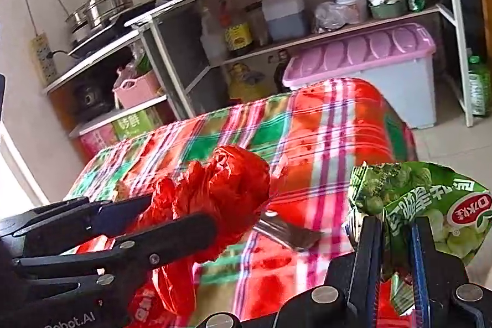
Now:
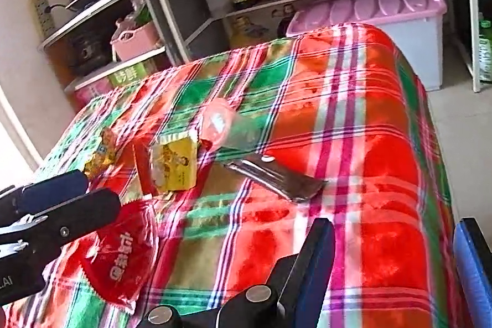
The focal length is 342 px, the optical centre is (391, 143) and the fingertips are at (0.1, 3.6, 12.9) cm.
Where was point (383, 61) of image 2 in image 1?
[370, 116]
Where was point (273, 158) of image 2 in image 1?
[276, 213]
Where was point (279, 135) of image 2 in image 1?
[280, 191]
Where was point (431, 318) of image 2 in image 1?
out of view
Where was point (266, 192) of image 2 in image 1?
[271, 243]
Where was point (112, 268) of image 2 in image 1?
[137, 310]
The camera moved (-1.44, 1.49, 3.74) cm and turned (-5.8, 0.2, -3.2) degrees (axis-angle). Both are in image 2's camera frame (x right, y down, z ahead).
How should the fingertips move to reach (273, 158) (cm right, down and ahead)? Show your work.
Same point in image 1: (276, 213)
Lens distortion: too large to triangulate
Depth ~ 23.8 cm
Right of the camera ~ -8.6 cm
Down from the camera ~ 1.1 cm
From the fingertips = (right, down, depth) - fingertips = (-8.6, 1.1, 23.8) - (0.1, 3.6, 12.9) = (-8.7, -2.5, 10.9) cm
Between the fingers? no
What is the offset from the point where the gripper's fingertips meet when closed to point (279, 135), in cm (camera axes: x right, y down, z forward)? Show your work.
Same point in image 1: (280, 191)
Lens distortion: too large to triangulate
Depth ~ 27.9 cm
Right of the camera ~ -9.5 cm
Down from the camera ~ -0.7 cm
From the fingertips = (right, down, depth) - fingertips = (-9.5, -0.7, 27.9) - (0.1, 3.6, 12.9) = (-9.6, -4.3, 15.0) cm
Between the fingers? no
